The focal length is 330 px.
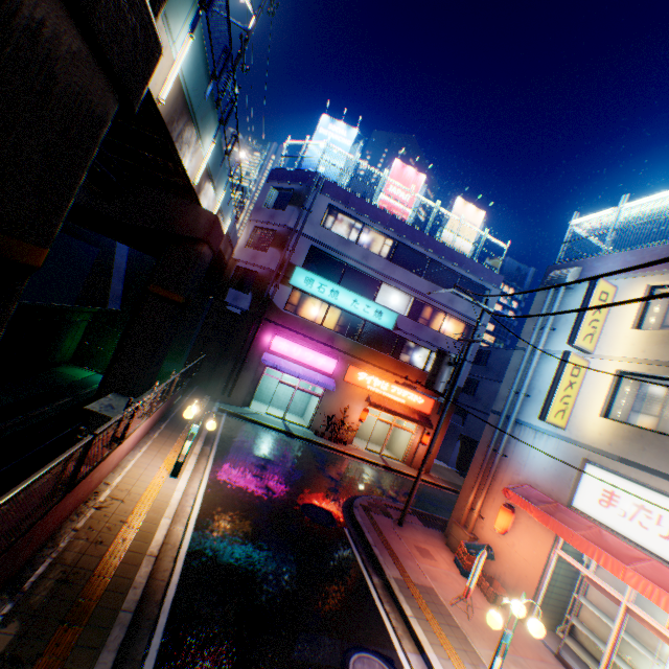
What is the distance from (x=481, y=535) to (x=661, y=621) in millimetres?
4922

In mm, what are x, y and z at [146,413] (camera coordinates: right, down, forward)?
(-6091, 2562, 10859)

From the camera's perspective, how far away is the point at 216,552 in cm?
815

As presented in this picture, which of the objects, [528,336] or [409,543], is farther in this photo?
[528,336]

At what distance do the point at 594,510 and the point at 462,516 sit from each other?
487 centimetres

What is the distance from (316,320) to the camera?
22.8m

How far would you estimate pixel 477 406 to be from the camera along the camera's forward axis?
30.2m

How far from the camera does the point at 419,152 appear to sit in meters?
75.6

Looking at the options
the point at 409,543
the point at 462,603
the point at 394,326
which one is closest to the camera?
the point at 462,603

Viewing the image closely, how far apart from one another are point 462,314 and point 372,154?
6146 cm

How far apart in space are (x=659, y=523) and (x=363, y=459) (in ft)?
48.6

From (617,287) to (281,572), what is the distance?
13946mm

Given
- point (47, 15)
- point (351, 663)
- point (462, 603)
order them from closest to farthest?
point (47, 15)
point (351, 663)
point (462, 603)

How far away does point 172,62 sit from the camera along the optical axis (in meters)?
8.14

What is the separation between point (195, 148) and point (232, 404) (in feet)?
47.2

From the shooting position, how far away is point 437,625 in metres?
8.50

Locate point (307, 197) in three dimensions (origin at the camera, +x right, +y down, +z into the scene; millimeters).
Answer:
(-1697, -8752, 21297)

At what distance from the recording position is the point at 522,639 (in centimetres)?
941

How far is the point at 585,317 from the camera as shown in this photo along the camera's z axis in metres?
11.4

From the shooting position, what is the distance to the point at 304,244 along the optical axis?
21734 millimetres

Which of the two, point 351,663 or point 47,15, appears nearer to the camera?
point 47,15

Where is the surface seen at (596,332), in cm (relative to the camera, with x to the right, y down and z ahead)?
(905, -5, 1156)
